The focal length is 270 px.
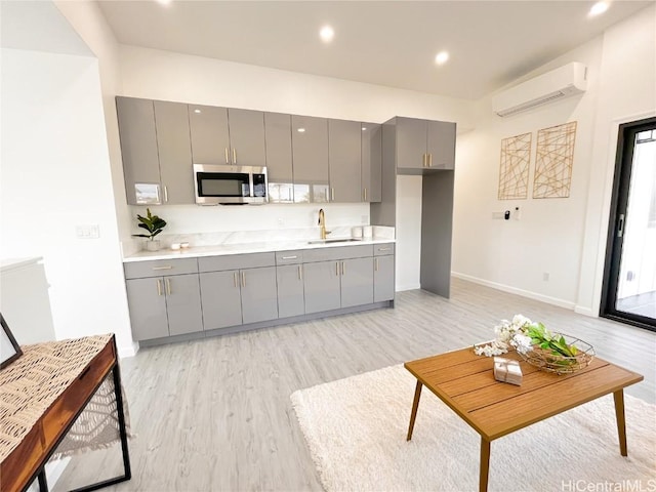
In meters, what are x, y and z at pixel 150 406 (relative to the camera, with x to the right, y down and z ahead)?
(-1.24, 1.11, 1.90)

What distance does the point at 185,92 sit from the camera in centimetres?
309

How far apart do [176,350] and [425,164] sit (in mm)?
3597

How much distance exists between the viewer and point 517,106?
3.77m

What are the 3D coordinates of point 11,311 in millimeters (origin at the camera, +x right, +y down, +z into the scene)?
(-1322, 272, 1145)

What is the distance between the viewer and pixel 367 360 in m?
2.42

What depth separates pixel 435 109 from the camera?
170 inches

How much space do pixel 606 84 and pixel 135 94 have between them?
5.12 m

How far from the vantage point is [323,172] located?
11.3 ft

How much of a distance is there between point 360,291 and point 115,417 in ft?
8.50

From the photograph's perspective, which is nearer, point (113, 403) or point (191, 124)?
point (113, 403)

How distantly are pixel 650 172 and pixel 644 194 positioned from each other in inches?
8.8

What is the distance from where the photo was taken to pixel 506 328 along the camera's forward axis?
158 centimetres

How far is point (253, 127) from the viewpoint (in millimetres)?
3078

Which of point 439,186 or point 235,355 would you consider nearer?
point 235,355

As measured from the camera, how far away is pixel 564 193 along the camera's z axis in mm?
3496

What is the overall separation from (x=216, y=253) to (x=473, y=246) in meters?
4.23

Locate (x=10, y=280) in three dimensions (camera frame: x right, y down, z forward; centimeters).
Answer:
(-133, 14, 115)

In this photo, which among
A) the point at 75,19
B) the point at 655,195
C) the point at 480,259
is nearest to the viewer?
the point at 75,19

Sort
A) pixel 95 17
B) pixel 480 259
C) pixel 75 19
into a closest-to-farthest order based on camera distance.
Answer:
pixel 75 19, pixel 95 17, pixel 480 259

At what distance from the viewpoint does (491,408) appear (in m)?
1.15

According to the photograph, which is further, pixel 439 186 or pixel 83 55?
pixel 439 186

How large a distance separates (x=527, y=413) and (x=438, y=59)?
3706mm
